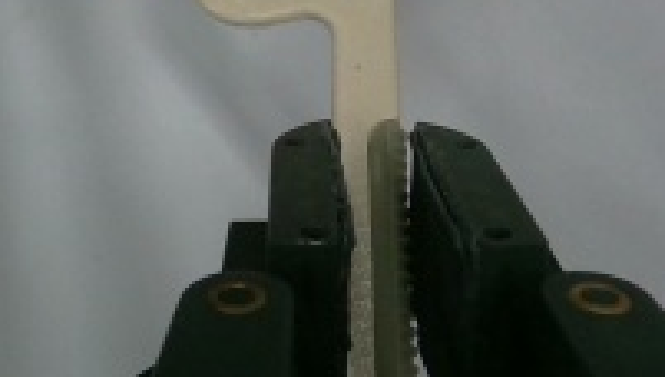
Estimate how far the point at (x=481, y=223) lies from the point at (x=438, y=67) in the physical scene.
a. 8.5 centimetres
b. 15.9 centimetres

a. 8.5 centimetres

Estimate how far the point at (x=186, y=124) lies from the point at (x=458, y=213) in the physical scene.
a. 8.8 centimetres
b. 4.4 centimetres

a. 8.8 centimetres

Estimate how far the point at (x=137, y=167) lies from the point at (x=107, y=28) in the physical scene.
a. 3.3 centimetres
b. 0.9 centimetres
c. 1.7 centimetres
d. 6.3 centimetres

a. 3.3 centimetres

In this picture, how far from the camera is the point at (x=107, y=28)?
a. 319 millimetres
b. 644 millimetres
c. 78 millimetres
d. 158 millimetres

d. 158 millimetres

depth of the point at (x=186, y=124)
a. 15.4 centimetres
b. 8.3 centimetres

a. 15.4 centimetres

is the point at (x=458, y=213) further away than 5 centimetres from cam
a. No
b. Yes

b. Yes

